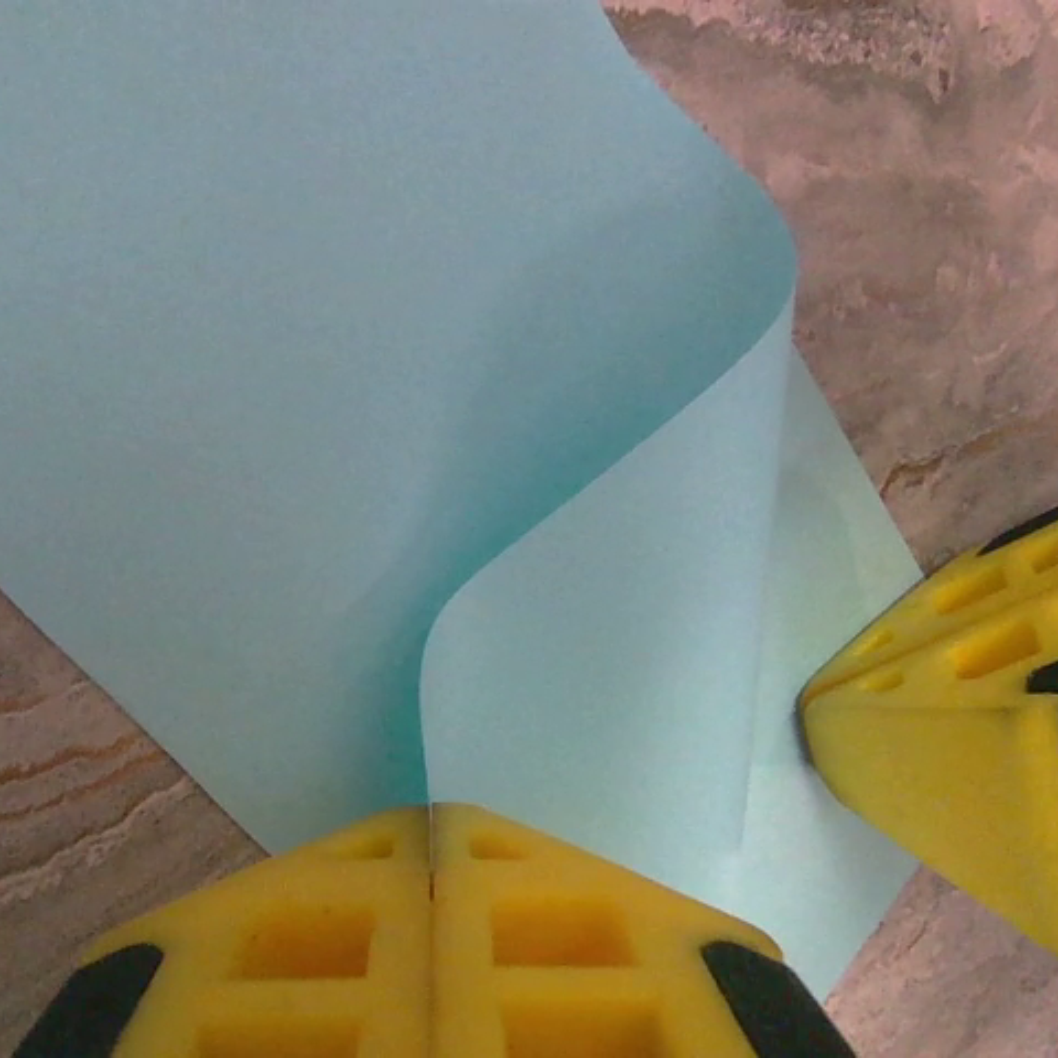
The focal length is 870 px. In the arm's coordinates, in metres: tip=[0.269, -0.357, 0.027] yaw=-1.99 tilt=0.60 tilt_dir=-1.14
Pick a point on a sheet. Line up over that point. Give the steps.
Sheet: pixel (252, 375)
Going straight down, the gripper lands at: (391, 826)
Gap right in the image ~ -0.016 m
Gap up in the image ~ 0.052 m
Image right, in the arm's axes = (cos(yaw), sin(yaw)) = (cos(-1.99), sin(-1.99)) = (-0.407, -0.913)
Image up, in the arm's axes = (-sin(yaw), cos(yaw)) = (0.913, -0.407)
Move = gap right * image right + gap up * image up = -0.016 * (-0.407, -0.913) + 0.052 * (0.913, -0.407) = (0.054, -0.007) m
Goal = tip + move = (0.269, -0.357) + (0.054, -0.007) = (0.323, -0.364) m
Length of the move = sqrt(0.054**2 + (-0.007)**2) = 0.054 m
Lined up before the move (within 0.02 m)? 0.054 >= 0.02, so no
